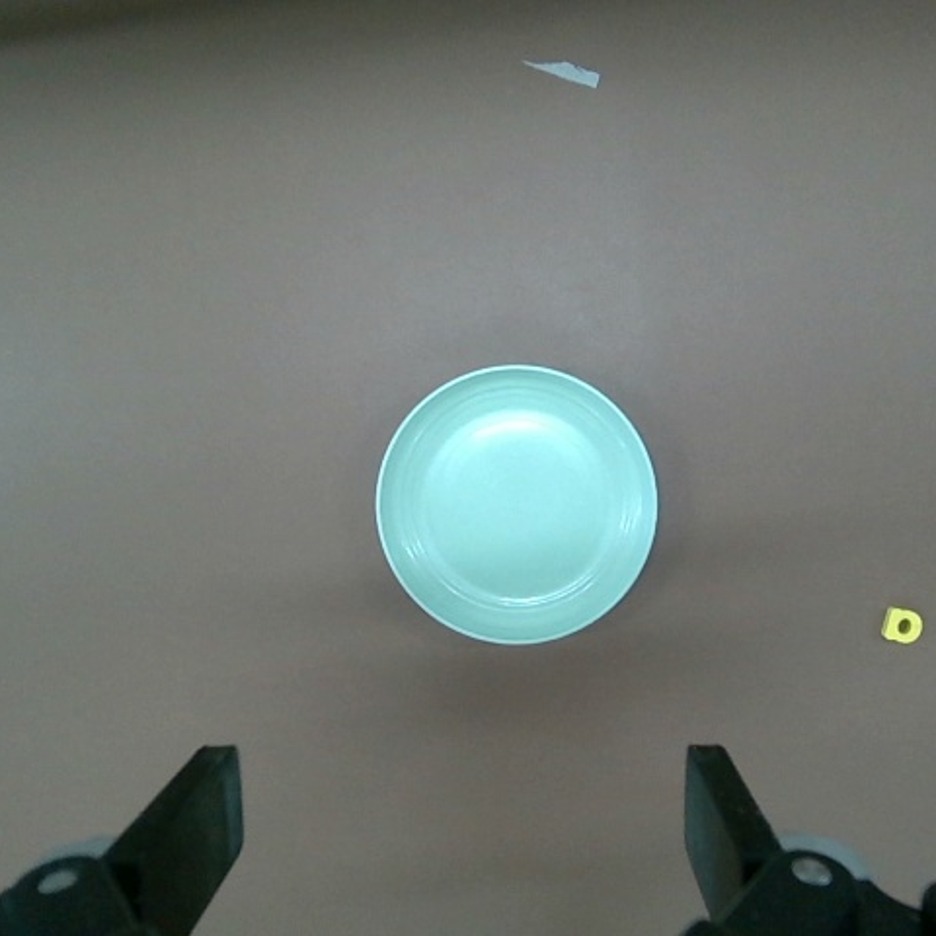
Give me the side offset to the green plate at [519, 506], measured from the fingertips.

Right 0.014 m

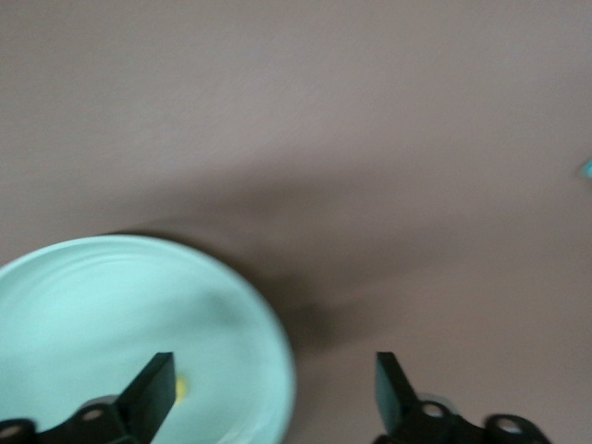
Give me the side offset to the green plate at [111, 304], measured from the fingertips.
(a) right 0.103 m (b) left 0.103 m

b

